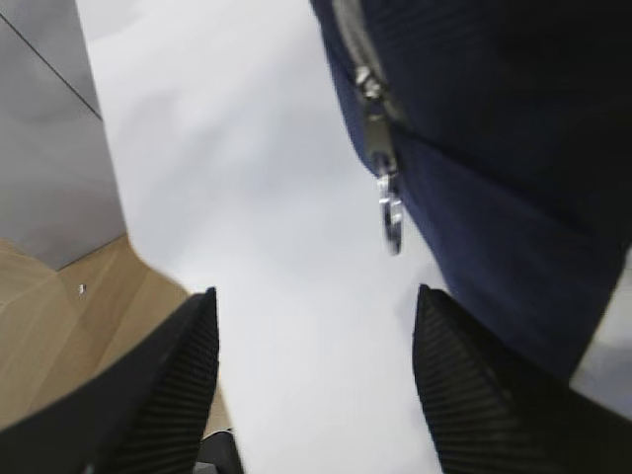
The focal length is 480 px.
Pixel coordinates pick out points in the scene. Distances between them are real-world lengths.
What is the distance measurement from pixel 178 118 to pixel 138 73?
0.081 meters

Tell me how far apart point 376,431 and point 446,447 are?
3.46 inches

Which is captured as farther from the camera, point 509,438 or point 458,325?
point 458,325

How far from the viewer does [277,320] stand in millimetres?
218

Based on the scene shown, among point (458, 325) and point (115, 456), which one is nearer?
point (115, 456)

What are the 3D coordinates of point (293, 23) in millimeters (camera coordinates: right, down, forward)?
(-17, -139, 346)

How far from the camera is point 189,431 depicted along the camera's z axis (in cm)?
9.7

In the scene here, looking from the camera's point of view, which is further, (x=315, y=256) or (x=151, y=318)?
(x=151, y=318)

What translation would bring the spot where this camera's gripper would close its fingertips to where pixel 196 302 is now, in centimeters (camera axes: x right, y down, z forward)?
(-2.6, -0.7, -1.4)

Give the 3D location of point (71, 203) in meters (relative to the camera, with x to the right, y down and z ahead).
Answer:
(-0.675, -0.042, 1.336)

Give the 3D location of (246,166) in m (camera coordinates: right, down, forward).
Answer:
(-0.042, -0.031, 0.284)

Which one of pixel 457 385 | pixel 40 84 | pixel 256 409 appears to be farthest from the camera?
pixel 40 84

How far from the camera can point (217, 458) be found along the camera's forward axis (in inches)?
34.12

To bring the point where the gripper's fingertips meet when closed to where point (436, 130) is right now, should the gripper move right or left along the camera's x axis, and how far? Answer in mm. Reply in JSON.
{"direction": "right", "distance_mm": 30}

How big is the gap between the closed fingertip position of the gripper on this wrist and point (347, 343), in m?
0.086

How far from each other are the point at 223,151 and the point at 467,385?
240 millimetres

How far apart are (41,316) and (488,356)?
157.8 centimetres

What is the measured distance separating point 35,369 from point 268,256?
1342 millimetres

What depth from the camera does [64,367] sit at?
1.270 m

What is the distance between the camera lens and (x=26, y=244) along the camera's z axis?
1.383 m

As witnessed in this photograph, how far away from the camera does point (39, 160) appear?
3.966 feet

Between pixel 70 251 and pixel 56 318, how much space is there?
0.200 m

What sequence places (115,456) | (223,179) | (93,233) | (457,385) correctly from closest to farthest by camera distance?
(115,456) → (457,385) → (223,179) → (93,233)

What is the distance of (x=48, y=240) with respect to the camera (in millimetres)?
1399

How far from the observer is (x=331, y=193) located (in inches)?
9.88

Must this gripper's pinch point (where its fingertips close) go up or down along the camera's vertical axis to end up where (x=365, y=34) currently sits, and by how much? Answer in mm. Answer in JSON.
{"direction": "up", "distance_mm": 70}

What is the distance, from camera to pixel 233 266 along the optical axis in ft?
0.801
